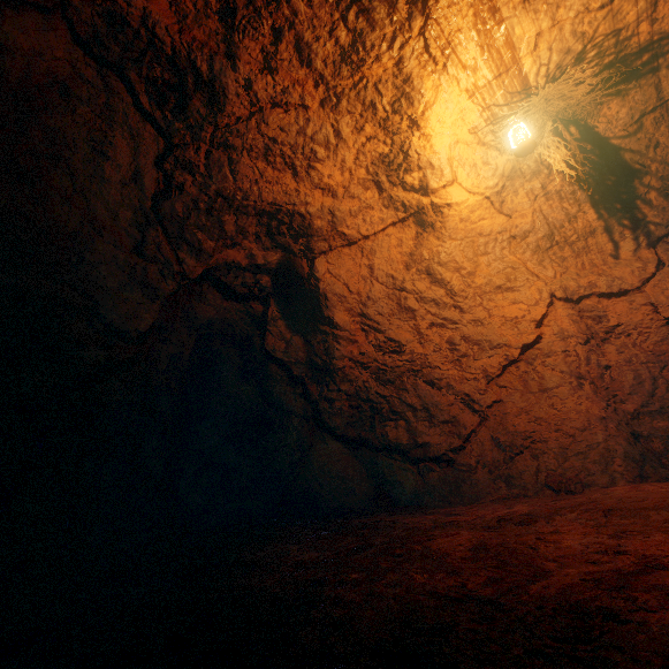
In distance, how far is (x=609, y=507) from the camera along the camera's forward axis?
2865mm

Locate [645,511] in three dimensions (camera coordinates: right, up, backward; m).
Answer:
(2.16, -1.23, -2.60)

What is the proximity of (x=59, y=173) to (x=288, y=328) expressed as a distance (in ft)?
11.7

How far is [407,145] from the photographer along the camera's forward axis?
15.9 ft

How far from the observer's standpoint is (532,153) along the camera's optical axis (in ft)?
18.3

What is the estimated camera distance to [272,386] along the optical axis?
6008 mm

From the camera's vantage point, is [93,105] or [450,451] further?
[450,451]

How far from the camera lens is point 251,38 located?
3.53 m

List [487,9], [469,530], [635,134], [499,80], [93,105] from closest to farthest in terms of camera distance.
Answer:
[469,530] < [93,105] < [487,9] < [499,80] < [635,134]

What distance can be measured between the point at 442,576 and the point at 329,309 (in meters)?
4.21

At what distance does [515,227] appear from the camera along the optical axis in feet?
19.4

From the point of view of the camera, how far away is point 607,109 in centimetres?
523

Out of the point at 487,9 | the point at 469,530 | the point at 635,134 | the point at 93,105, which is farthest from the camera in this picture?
the point at 635,134

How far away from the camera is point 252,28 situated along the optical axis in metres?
3.46

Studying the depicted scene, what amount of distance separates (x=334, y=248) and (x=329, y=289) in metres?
0.65

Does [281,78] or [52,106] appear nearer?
[52,106]

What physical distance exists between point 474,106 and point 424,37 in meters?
1.43

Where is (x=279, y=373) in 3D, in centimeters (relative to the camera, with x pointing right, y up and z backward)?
(-90, -64, -601)

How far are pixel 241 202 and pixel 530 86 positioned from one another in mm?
4121

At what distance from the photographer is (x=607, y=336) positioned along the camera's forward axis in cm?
526

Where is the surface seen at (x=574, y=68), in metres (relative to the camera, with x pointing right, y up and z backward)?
(3.11, 3.45, -4.76)

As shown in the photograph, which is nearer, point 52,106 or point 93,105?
point 52,106

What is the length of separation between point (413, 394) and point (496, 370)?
1259 mm
